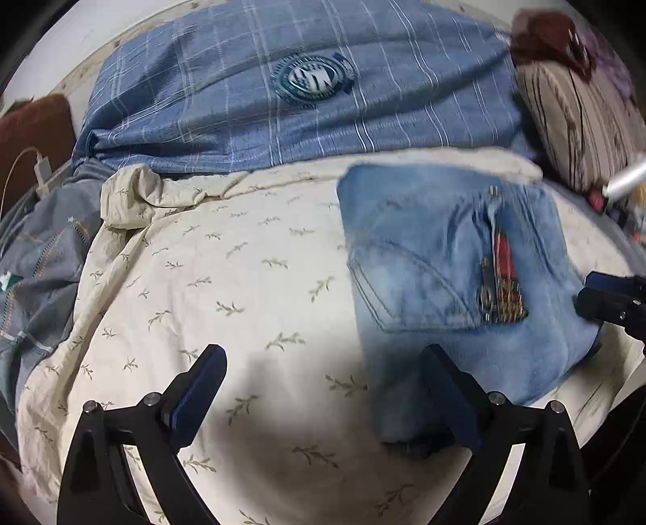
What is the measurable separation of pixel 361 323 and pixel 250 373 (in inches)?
3.04

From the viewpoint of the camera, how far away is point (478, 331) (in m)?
0.11

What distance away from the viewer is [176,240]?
266 millimetres

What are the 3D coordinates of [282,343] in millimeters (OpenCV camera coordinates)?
(-26, 43, 158)

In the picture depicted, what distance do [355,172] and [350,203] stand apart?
0.04m

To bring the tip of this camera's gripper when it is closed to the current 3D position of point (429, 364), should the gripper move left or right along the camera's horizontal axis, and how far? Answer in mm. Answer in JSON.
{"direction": "right", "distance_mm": 48}

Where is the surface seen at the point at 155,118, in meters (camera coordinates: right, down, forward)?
(-0.315, -0.302, 0.317)

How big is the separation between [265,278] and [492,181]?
0.710ft

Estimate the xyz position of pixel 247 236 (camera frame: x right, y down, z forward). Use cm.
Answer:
(-7.8, -4.3, 24.8)

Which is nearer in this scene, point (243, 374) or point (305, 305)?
point (243, 374)

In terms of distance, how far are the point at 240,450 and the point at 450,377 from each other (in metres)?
0.12

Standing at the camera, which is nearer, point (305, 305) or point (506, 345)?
point (506, 345)

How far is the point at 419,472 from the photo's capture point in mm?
97

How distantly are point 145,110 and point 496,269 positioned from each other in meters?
0.60

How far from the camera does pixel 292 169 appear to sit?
1.166 feet

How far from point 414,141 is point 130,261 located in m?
0.48

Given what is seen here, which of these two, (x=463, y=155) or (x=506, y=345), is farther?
(x=463, y=155)

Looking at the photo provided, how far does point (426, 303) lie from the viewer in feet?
0.41

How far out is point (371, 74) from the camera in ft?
1.14

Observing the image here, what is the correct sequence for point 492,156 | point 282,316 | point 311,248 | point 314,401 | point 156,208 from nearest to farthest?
point 314,401 < point 282,316 < point 311,248 < point 156,208 < point 492,156

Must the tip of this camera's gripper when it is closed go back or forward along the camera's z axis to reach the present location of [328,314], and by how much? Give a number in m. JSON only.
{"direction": "forward", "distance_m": 0.039}

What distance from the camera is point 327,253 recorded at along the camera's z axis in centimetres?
21.3

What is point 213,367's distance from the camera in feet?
0.28

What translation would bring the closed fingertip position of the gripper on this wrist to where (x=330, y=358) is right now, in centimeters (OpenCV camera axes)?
(0.6, 1.5, 1.8)

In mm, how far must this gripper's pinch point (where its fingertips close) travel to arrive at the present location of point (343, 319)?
38

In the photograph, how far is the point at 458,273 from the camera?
0.12 m

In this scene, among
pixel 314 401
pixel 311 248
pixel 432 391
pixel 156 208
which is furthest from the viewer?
pixel 156 208
